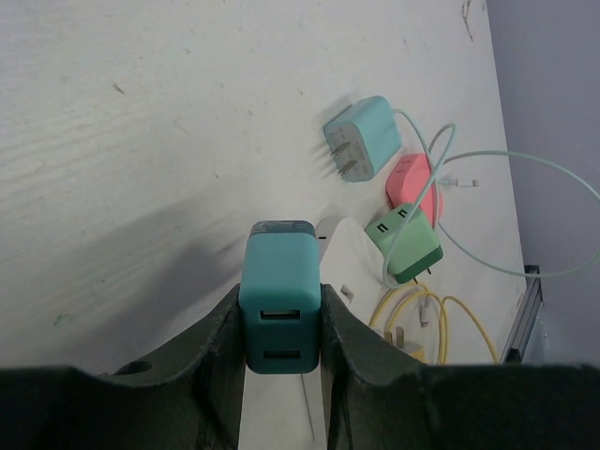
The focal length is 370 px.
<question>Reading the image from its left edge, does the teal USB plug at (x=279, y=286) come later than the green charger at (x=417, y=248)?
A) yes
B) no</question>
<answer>B</answer>
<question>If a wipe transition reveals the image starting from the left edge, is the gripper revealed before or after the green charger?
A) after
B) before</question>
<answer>B</answer>
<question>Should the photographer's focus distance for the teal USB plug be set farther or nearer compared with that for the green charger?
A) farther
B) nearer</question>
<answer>B</answer>
